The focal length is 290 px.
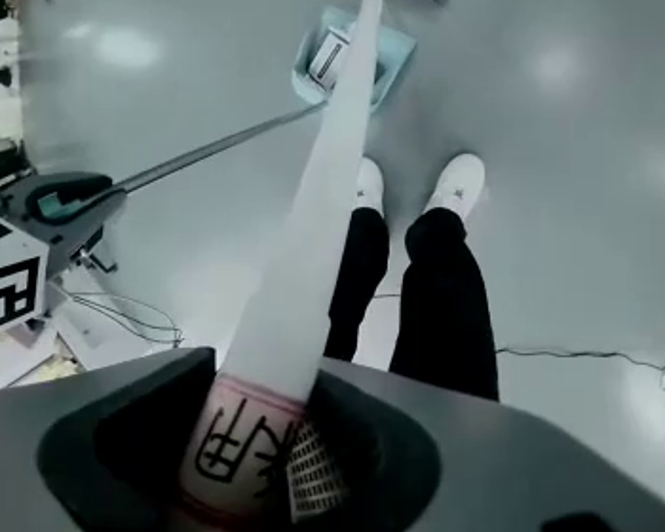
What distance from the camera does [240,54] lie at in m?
0.685

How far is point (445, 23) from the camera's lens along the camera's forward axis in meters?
0.537

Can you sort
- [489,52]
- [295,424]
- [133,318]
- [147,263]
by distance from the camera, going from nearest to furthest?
1. [295,424]
2. [489,52]
3. [147,263]
4. [133,318]

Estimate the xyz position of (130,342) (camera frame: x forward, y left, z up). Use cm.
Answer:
(203.8, 164.4, -73.5)

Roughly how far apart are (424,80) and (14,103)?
9.188 ft

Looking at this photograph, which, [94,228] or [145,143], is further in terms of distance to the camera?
[145,143]

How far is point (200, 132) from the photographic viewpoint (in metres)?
0.878

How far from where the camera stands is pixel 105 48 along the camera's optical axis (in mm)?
760

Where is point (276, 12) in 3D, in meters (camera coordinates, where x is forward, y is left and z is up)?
(0.595, 0.109, 0.693)

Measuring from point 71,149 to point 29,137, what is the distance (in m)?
0.911

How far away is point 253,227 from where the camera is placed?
1.038 m

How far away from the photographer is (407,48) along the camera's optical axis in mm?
588

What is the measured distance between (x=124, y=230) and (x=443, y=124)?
1.665 metres

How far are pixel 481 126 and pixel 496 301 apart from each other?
0.512m

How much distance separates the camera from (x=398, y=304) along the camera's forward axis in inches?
39.50

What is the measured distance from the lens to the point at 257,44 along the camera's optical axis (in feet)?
2.164

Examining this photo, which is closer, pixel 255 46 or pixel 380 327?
pixel 255 46

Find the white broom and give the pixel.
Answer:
[322, 168]
